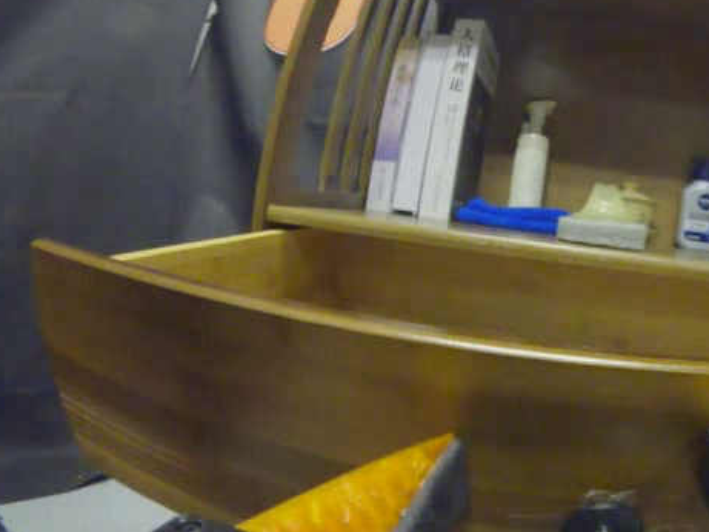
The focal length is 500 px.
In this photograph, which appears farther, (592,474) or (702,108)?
(702,108)

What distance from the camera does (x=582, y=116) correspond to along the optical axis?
60.1cm

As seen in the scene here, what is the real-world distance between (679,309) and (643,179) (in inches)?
12.51

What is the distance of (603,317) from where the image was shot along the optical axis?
1.210ft

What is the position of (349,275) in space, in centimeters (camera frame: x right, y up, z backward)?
(-0.5, -1.0, -46.6)

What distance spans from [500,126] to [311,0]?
14.73 inches

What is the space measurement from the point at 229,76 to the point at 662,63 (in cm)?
100.2

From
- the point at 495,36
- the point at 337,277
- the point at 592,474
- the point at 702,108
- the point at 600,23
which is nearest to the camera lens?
the point at 592,474

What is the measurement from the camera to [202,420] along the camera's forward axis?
0.19 metres

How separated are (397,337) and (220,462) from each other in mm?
111

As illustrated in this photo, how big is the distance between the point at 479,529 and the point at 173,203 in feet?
4.03

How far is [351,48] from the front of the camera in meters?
0.48

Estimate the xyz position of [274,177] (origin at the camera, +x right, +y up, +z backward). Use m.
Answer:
(-0.073, 0.082, -0.416)

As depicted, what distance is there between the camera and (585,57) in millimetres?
591

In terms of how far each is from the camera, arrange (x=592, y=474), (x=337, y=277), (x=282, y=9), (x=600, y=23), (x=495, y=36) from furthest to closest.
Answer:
1. (x=282, y=9)
2. (x=495, y=36)
3. (x=600, y=23)
4. (x=337, y=277)
5. (x=592, y=474)

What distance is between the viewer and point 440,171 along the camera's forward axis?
1.779 feet

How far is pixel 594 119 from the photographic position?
59.4 centimetres

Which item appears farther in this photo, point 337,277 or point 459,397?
point 337,277

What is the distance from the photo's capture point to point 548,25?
2.000 feet

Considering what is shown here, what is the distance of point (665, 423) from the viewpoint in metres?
0.12

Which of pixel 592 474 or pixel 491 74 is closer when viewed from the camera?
pixel 592 474

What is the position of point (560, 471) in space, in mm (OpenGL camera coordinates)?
(57, -75, -132)

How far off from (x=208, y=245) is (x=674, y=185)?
1.906 ft
